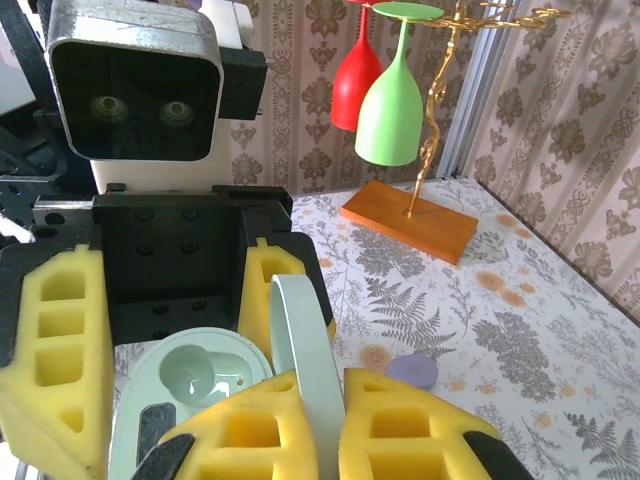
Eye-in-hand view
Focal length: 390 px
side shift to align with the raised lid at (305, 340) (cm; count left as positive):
0.5
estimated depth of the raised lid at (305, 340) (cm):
8.3
